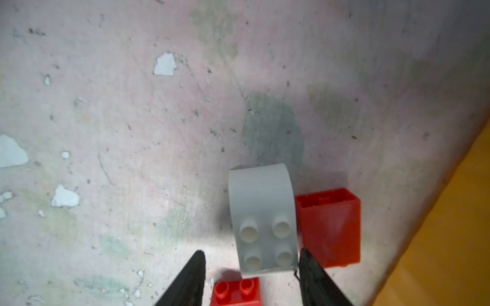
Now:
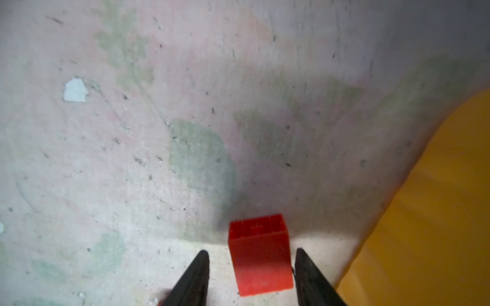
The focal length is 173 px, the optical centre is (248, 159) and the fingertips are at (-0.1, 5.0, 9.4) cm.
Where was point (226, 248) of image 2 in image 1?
[290, 220]
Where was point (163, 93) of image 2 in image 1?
[244, 67]
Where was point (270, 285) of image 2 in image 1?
[337, 257]
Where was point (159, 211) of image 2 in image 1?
[227, 184]
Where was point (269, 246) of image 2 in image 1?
[339, 215]
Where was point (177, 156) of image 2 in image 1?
[250, 128]
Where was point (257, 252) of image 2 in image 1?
[327, 220]
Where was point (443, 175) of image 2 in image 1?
out of view
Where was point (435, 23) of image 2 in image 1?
out of view
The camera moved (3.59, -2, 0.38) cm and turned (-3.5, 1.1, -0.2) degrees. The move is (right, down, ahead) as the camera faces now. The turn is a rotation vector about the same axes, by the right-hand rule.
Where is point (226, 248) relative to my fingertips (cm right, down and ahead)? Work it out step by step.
In image 1: (290, 220)
Lens distortion: small
With the camera's turn undone = (290, 220) rotated by (3.5, -1.1, 0.2) degrees = (286, 208)
Disparity in x = 286 - 226 = 60 px
Pixels from centre = 286 - 248 = 38 px
Depth = (focal length * move right - pixels from centre * move ahead) / disparity = (173 * 3.59 - 38 * 0.38) / 60 = (621.07 - 14.44) / 60 = 606.63 / 60 = 10.1 cm
Right of the camera ≈ -1.3 cm
Down from the camera ≈ 4.9 cm
From the fingertips = (right, down, depth) - fingertips = (-1.3, 4.9, 10.1) - (-0.1, 5.0, 9.4) = (-1.2, -0.1, 0.7) cm
Between the fingers? maybe
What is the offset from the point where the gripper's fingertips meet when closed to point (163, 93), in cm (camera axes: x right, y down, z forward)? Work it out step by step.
In image 1: (244, 67)
Lens distortion: small
With the camera's turn undone = (244, 67) rotated by (3.5, -1.1, 0.2) degrees = (241, 53)
Disparity in x = 241 - 163 = 78 px
Pixels from centre = 241 - 248 = -7 px
Depth = (focal length * move right - pixels from centre * move ahead) / disparity = (173 * 3.59 - (-7) * 0.38) / 78 = (621.07 - (-2.66)) / 78 = 623.73 / 78 = 8.0 cm
Right of the camera ≈ -4.0 cm
Down from the camera ≈ -2.9 cm
From the fingertips = (right, down, depth) - fingertips = (-4.0, -2.9, 8.0) - (-0.1, 5.0, 9.4) = (-3.9, -7.9, -1.4) cm
Between the fingers? no
